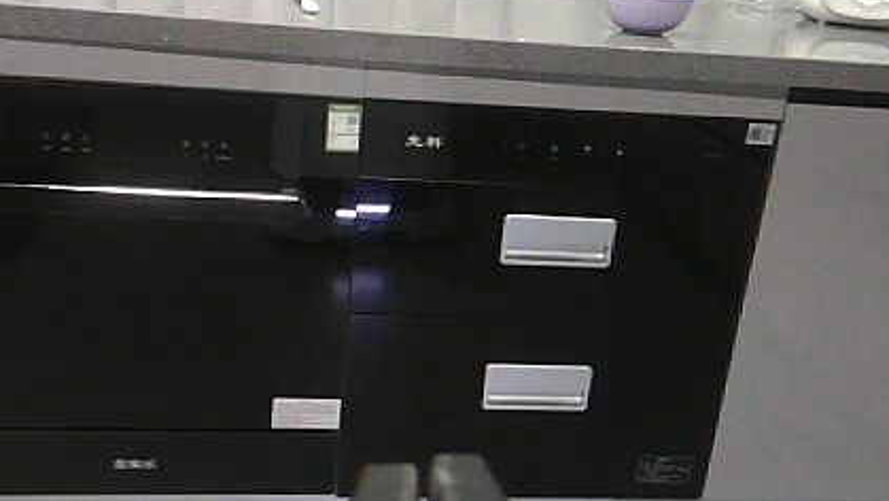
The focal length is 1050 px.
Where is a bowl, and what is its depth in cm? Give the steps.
Position in the image: (643, 11)
Opposite edges: (608, 6), (686, 14)
Size in the image = √((686 − 608)² + (14 − 6)²) = 78 px
Physical size ≈ 10.8 cm
Distance from the camera = focal length × physical size / size in the image = 1050 × 10.8 / 78 = 145.4 cm
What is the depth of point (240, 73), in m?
1.34
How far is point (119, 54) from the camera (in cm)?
130.8
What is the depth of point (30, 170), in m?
1.35
